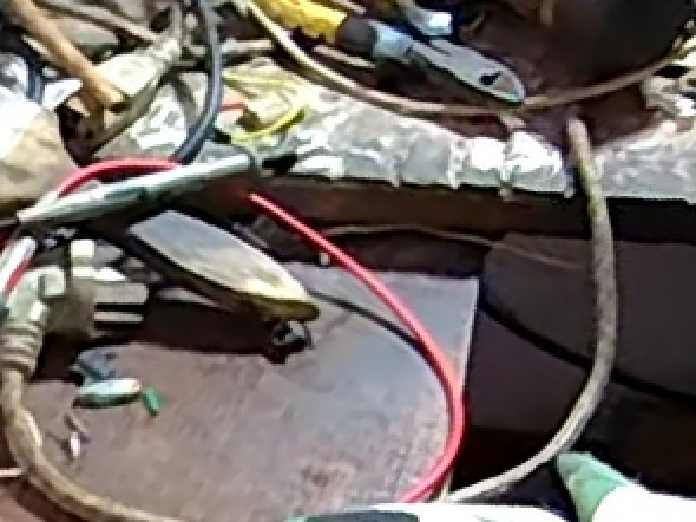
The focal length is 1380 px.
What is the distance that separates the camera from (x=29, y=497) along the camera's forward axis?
42.6 cm

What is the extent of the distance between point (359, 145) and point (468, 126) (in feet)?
0.149

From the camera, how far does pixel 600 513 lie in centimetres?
33.3

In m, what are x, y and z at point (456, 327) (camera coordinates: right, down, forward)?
(0.039, 0.024, 0.506)

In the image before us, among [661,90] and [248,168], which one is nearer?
[248,168]

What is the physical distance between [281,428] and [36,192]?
12.8cm

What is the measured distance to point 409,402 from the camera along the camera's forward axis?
46.8 centimetres

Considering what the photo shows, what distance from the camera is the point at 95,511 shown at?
0.417 meters

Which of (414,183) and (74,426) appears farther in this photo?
(414,183)

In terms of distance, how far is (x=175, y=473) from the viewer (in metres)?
0.437

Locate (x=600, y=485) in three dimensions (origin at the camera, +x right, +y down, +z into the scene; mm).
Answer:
(62, 55, 347)

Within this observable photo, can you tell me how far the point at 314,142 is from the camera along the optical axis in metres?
0.540

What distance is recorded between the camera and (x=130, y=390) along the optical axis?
1.523 feet

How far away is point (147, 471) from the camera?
43.8cm

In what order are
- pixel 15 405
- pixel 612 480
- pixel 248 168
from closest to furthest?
pixel 612 480
pixel 15 405
pixel 248 168

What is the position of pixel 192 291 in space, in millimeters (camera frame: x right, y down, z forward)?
(-56, 11, 493)

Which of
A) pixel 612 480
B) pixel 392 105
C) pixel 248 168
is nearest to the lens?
pixel 612 480

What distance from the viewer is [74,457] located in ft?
1.438

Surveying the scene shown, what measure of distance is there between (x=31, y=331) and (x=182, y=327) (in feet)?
0.186

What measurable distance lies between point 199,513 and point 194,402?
0.171 feet

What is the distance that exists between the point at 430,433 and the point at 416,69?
0.175 m

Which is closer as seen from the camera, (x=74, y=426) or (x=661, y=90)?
(x=74, y=426)

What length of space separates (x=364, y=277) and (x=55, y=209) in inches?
4.64
